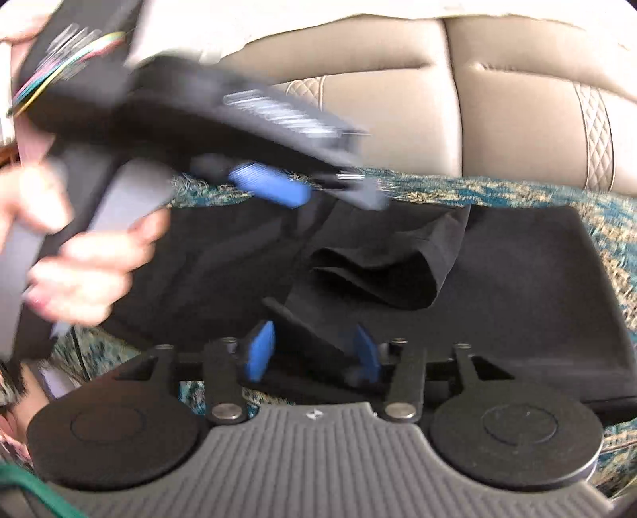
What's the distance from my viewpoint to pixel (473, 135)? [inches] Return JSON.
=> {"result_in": 20.8}
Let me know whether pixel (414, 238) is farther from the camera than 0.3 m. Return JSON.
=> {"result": false}
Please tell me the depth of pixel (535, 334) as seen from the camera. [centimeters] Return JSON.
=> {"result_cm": 16.1}
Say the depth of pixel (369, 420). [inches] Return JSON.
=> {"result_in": 2.1}
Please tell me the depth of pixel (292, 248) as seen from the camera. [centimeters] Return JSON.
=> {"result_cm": 28.0}
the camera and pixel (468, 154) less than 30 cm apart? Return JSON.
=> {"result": false}
